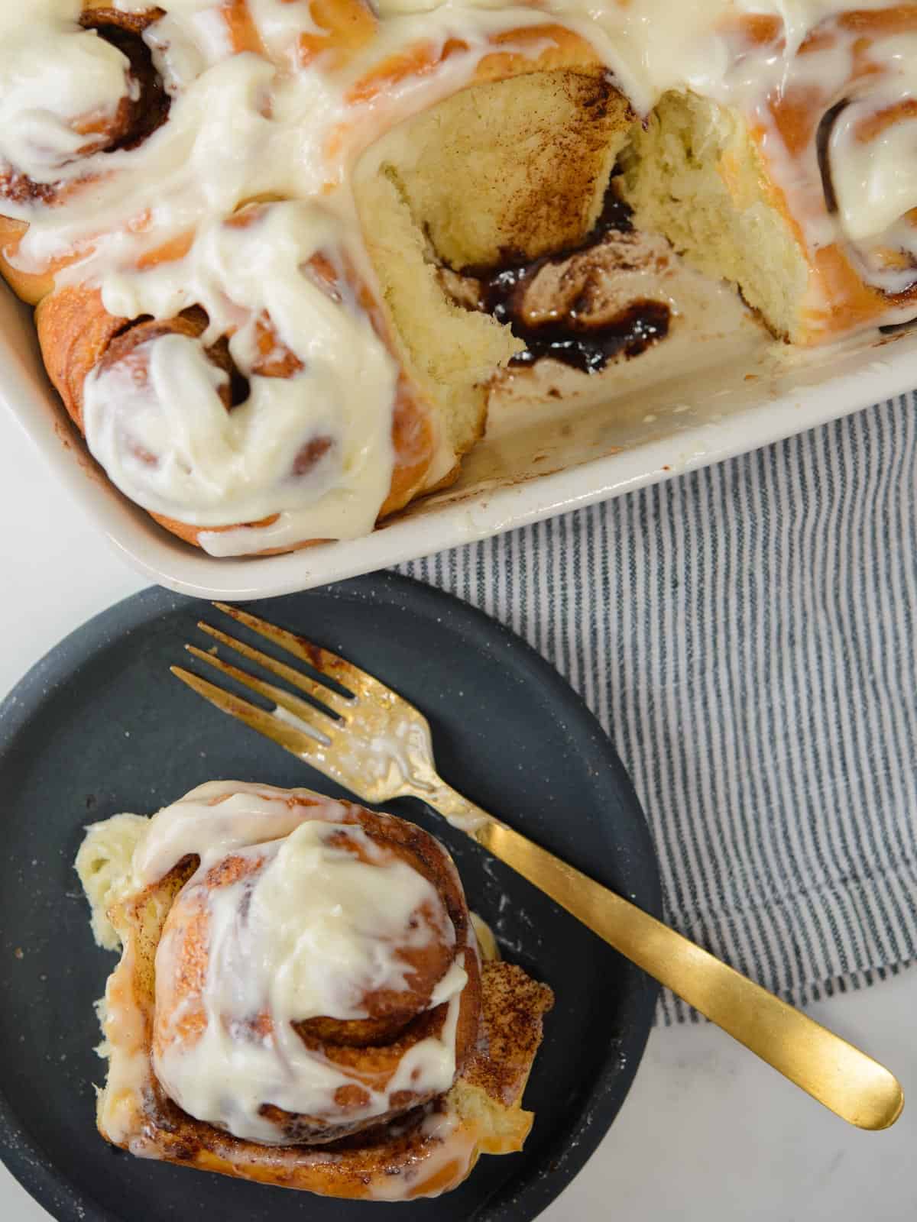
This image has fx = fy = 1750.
Along the camera's viewing axis, the fork handle is 0.375 m out.
In camera coordinates, the spot at pixel (382, 858) has a depth of 0.354 m.
From the viewpoint of this photo, the cinnamon roll at (301, 999) is 0.341 m away.
A string stretched from the fork handle at (696, 977) to the cinnamon roll at (301, 999) would measure 0.088 m.
A string stretched from the gold fork at (406, 769) to the spot at pixel (382, 858) would measure 0.035 m.
